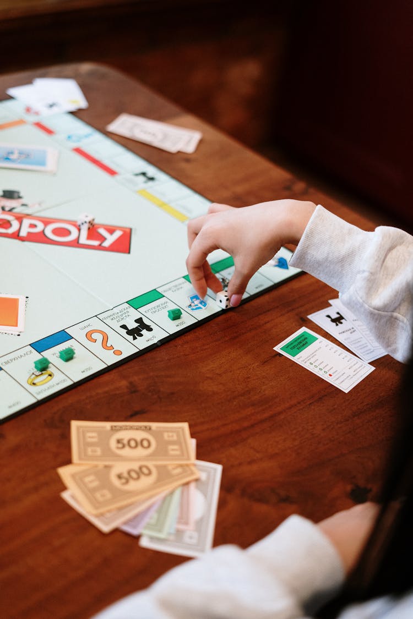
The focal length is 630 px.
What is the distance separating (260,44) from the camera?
304 centimetres

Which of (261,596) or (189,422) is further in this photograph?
(189,422)

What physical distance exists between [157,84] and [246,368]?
2204 mm

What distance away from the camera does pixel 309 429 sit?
863 millimetres

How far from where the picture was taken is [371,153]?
2959 mm

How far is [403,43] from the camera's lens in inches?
105

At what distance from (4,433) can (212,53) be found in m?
2.51

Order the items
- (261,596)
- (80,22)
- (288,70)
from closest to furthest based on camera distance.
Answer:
1. (261,596)
2. (80,22)
3. (288,70)

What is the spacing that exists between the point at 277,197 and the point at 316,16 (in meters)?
1.99

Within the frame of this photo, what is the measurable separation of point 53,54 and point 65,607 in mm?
2278

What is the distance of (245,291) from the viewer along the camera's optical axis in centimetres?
110

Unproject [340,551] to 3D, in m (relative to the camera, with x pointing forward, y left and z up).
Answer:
(0.69, -0.15, -0.26)

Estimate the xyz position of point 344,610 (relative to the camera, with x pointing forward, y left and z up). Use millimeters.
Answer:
(639, -140, -304)

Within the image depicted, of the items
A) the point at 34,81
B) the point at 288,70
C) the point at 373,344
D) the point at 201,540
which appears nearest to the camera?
the point at 201,540

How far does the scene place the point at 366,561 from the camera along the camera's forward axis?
2.01 ft

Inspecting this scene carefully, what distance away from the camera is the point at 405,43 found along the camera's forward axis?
8.74ft

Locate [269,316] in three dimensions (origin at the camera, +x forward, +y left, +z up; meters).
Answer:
(1.05, -0.10, -0.01)

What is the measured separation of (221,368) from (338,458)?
0.21 m

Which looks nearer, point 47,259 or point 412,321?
point 412,321

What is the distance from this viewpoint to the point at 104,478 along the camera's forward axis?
0.75 metres

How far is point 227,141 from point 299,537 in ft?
3.54

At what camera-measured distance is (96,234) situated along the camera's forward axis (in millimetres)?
1159
